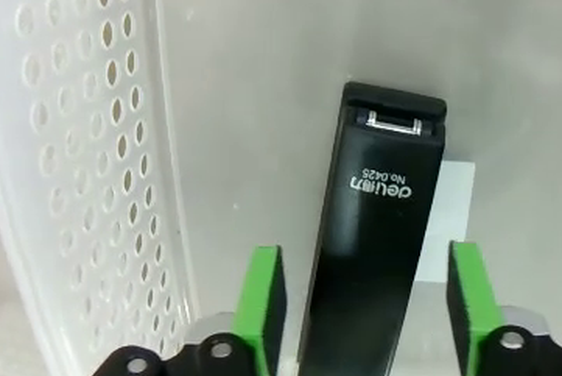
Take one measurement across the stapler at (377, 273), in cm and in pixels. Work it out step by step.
Physical size ≈ 2.8 cm
Endpoints: (315, 262), (413, 280)
Size in the image = √((413 − 315)² + (280 − 262)²) = 100 px
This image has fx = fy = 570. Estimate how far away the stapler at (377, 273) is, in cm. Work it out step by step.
Distance = focal length × physical size / size in the image = 570 × 2.8 / 100 = 16.0 cm
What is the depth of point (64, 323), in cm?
13.7
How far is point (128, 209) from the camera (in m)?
0.173
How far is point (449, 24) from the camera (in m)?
0.169
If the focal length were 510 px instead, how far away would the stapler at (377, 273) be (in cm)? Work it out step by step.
Distance = focal length × physical size / size in the image = 510 × 2.8 / 100 = 14.3 cm
